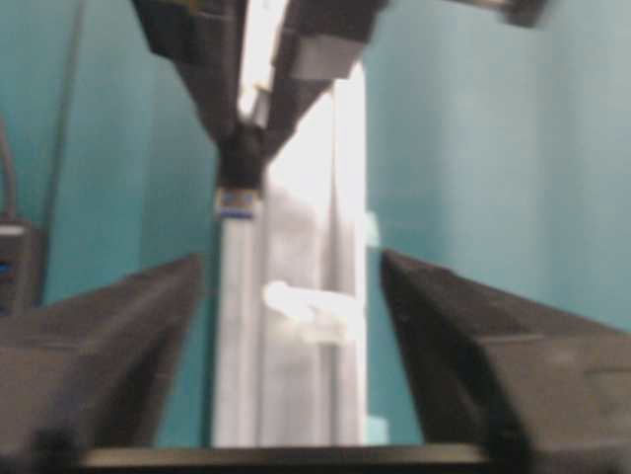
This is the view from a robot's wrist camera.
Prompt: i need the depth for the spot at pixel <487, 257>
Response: 30 centimeters.

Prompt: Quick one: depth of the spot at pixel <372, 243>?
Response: 30 centimeters.

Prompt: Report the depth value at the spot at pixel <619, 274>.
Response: 29 centimeters.

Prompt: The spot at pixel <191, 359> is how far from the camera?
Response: 28 centimeters.

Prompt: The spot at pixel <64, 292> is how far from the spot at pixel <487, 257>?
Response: 20 centimeters.

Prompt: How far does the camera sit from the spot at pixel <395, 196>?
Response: 30 centimeters.

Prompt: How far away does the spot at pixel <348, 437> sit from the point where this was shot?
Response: 25 centimeters.

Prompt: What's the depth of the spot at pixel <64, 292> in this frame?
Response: 29 centimeters.

